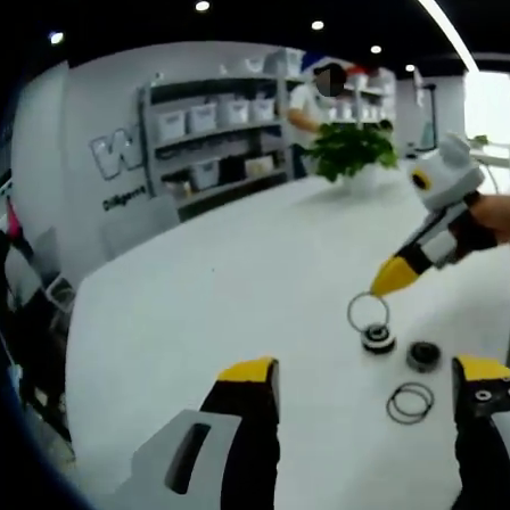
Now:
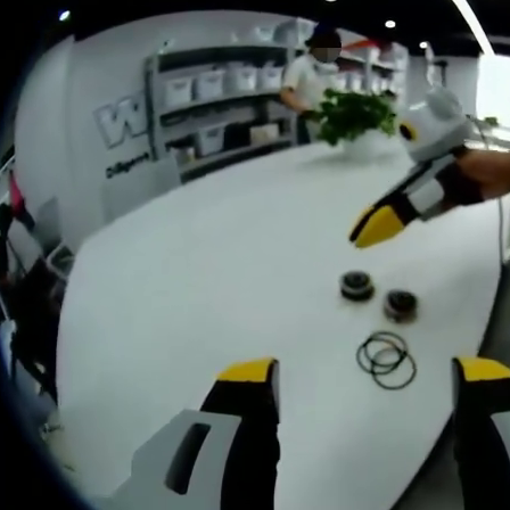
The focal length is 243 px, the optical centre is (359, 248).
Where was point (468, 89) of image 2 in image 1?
[456, 109]
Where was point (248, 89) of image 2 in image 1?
[241, 122]
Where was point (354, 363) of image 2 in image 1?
[383, 415]
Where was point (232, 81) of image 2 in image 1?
[225, 114]
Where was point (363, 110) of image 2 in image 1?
[361, 145]
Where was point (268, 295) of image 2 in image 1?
[288, 352]
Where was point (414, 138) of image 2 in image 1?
[428, 187]
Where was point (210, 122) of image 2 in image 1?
[204, 155]
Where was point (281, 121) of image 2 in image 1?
[275, 153]
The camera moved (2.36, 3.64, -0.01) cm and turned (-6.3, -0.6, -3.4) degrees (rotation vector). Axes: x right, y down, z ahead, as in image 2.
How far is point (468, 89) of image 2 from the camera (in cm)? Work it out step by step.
Same point in image 1: (456, 109)
Lens distortion: too large to triangulate
Depth by eye ≈ 377.1 cm
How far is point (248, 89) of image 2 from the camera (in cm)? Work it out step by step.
Same point in image 1: (241, 122)
Lens distortion: too large to triangulate
Depth by eye ≈ 173.0 cm
